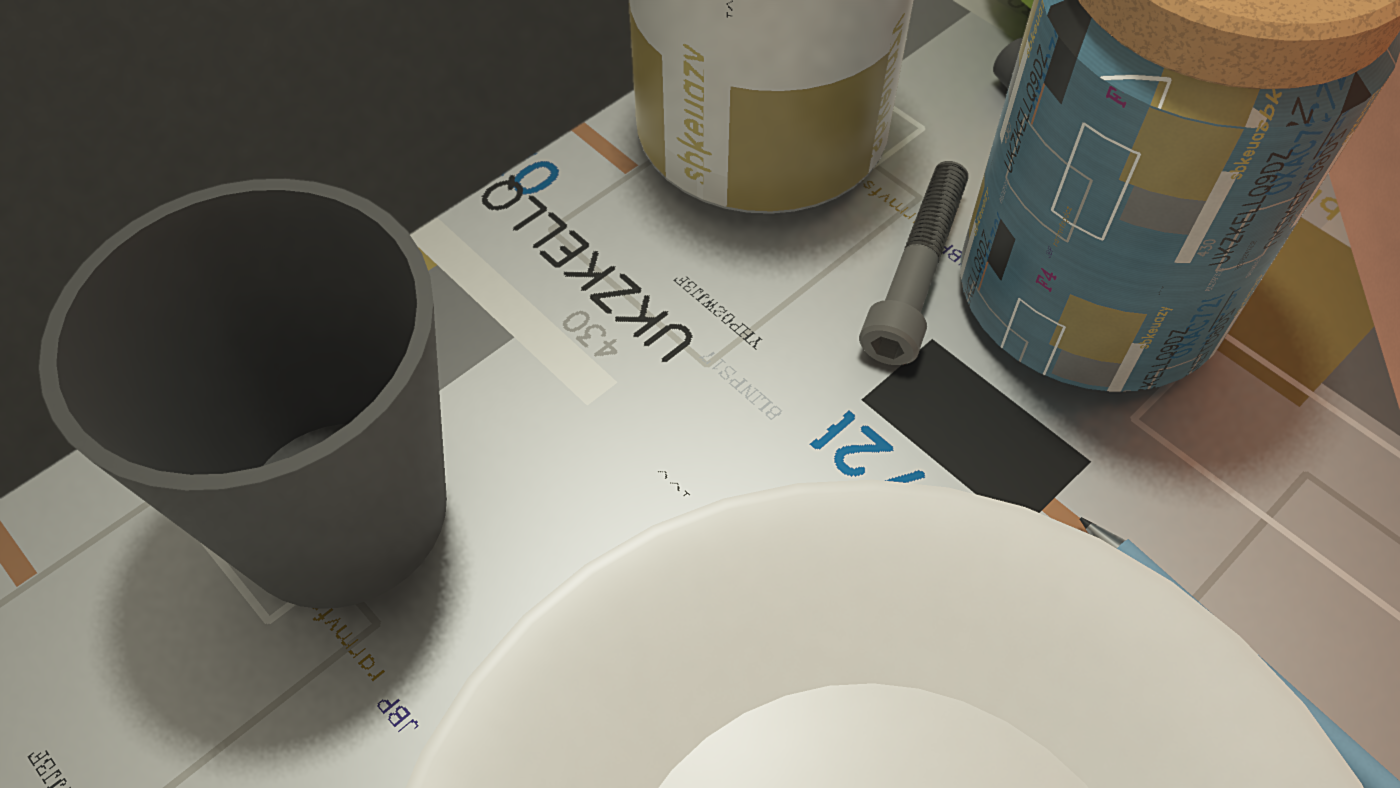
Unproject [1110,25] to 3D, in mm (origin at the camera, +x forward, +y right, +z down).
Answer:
(225, 77, -69)

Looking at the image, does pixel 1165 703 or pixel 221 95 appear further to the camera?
pixel 221 95

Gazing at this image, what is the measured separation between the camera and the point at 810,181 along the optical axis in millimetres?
324

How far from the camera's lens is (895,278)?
1.022 feet

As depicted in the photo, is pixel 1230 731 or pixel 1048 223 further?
pixel 1048 223

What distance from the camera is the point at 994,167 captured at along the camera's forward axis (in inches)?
11.09

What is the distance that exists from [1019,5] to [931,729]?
0.794 feet

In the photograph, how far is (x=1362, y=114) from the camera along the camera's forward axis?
0.233 metres

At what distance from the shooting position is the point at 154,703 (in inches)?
10.26

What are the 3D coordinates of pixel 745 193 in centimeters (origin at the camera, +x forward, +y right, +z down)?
(32.6, 1.2, -5.4)

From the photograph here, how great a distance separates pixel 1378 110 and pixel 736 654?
22.6 centimetres

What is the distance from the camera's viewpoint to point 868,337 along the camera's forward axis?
30.2 centimetres

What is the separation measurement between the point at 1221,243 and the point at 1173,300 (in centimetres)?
2.0

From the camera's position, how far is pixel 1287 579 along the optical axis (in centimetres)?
27.7

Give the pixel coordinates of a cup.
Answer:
[263,378]

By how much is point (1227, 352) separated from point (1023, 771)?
129 mm

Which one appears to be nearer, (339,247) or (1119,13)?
(1119,13)

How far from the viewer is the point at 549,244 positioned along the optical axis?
1.086ft
